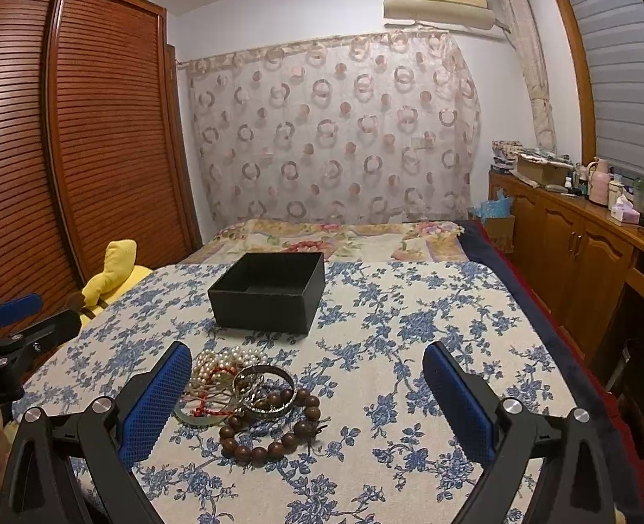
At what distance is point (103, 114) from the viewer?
0.759m

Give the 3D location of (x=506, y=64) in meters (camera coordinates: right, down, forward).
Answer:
(1.544, -1.611, 1.544)

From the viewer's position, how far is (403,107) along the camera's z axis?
1.871 metres

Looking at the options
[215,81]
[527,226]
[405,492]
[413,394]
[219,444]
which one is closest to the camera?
[405,492]

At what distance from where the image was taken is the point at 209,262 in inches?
46.25

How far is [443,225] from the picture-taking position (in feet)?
4.797

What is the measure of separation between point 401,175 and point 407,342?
6.575 ft

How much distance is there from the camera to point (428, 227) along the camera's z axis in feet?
4.770

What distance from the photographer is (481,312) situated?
1.122 feet

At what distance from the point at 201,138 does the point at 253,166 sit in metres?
0.549

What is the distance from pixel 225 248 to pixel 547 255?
1.751 metres

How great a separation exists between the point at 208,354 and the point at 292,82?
2.186 meters

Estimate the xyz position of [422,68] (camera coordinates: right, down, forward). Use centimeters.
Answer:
(78.3, -146.0, 171.0)

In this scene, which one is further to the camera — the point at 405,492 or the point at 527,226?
the point at 527,226

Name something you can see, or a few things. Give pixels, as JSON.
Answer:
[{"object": "brown wooden bead bracelet", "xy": [271, 436]}, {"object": "wooden cabinet", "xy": [587, 249]}, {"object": "empty black box", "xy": [269, 292]}, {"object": "pearl necklace", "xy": [220, 361]}, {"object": "pale green bangle", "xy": [206, 421]}, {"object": "silver bangle", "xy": [264, 391]}]

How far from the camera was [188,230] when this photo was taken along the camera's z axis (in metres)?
1.467

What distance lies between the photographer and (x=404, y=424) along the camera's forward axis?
0.210 metres

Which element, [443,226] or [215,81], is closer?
[443,226]
